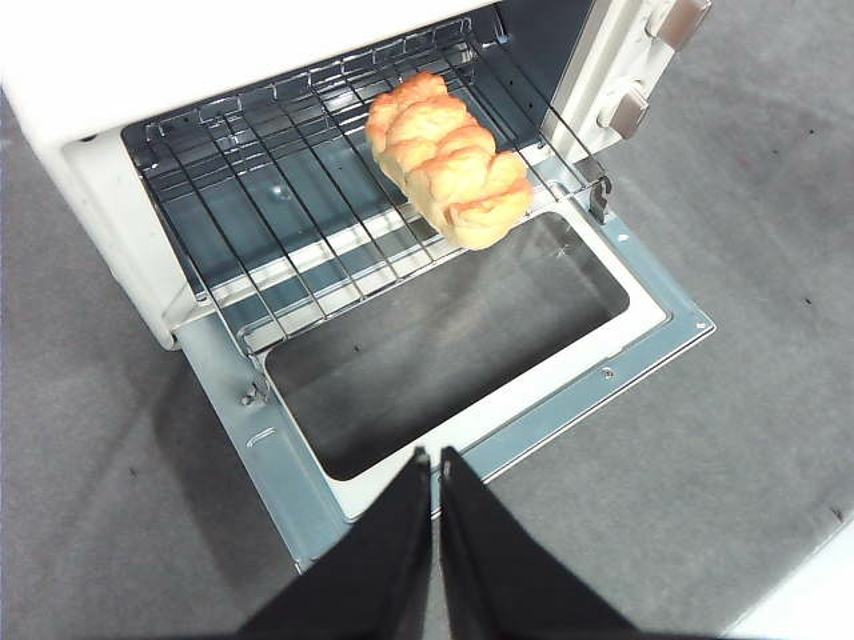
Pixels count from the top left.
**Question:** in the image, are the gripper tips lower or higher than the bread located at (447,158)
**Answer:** Lower

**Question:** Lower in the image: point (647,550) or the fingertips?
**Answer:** Point (647,550)

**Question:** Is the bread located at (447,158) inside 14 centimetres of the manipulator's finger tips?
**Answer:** No

